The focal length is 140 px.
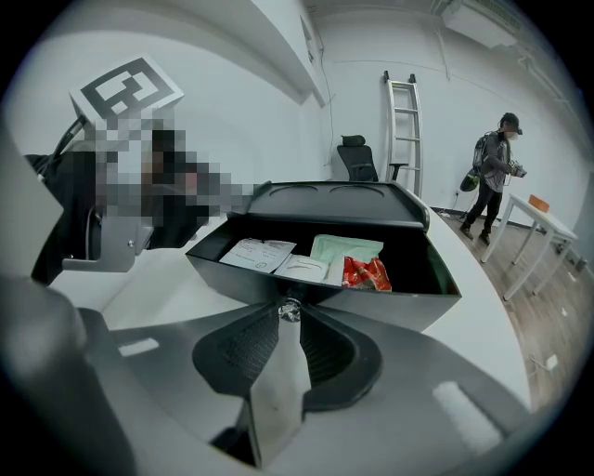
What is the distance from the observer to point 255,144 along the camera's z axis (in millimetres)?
549

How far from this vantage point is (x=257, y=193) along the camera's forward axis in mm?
232

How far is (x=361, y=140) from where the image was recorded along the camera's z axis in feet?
5.046

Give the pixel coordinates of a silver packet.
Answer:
(290,311)

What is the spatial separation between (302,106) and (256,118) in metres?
0.879

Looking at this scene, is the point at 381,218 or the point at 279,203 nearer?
the point at 381,218

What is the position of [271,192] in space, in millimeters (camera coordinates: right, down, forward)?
(-41, -72, 237)

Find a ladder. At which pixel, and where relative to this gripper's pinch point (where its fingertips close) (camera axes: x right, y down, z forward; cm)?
(401, 125), offset (140.8, -147.7, 118.8)

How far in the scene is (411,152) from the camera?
1.420 meters

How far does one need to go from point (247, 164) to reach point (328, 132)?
5.509 ft

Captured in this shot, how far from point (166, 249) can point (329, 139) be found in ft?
6.828

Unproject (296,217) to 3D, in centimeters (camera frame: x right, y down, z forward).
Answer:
(0.2, -1.8, 14.6)

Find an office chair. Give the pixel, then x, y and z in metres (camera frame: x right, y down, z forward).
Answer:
(357,157), at (0.801, -0.976, 1.565)

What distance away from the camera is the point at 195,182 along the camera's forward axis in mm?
100

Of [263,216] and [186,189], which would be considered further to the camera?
[263,216]

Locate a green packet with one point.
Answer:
(345, 248)

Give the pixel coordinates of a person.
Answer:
(494,171)

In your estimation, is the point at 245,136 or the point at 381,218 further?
the point at 245,136

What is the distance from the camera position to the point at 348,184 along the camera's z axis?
0.233 meters

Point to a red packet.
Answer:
(365,274)

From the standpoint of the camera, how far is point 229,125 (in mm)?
395

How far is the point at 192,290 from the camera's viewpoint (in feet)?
0.550

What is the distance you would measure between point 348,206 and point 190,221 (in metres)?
0.171
